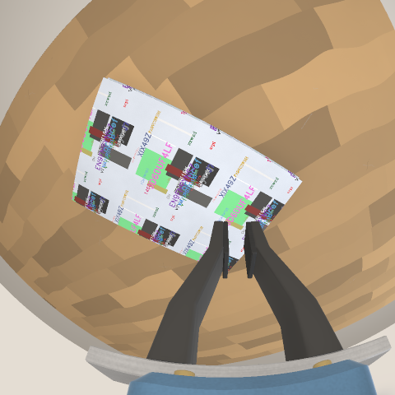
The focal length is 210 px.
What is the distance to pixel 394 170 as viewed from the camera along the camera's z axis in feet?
0.622

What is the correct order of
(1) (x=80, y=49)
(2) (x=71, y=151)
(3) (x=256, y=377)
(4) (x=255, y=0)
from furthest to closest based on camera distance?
(2) (x=71, y=151) > (1) (x=80, y=49) > (4) (x=255, y=0) > (3) (x=256, y=377)

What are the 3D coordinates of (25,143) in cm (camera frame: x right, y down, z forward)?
(-24.2, -7.4, 22.0)

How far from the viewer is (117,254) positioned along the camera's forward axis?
292mm

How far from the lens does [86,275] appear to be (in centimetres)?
33.1

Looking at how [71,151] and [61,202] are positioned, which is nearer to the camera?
[71,151]

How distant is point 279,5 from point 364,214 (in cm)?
27.4

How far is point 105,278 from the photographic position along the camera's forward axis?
0.327m

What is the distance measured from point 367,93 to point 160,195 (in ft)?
0.850

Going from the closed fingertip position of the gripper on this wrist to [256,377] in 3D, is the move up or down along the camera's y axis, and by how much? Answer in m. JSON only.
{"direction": "down", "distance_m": 0.019}

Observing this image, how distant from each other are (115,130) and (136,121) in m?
0.025

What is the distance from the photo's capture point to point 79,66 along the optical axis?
173 millimetres

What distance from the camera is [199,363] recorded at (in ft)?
1.664

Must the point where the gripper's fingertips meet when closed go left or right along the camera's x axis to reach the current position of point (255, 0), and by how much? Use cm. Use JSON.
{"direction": "right", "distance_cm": 2.9}

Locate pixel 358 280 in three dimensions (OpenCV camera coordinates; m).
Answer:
(0.296, 0.155, 0.288)

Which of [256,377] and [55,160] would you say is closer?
[256,377]

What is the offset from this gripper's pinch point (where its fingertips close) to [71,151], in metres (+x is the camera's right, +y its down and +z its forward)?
(-0.174, -0.075, 0.107)

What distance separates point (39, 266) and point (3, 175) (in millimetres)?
206

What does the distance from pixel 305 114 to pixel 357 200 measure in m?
0.136

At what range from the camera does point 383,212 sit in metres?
0.220

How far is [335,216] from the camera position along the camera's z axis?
0.231 metres

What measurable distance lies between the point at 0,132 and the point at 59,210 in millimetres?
162

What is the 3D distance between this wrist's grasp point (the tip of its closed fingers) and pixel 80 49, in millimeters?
237

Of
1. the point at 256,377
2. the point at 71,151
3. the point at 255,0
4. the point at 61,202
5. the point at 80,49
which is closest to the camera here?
the point at 256,377

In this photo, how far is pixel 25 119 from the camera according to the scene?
204 mm

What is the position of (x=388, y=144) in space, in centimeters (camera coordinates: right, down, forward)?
(23.2, -6.6, 17.6)
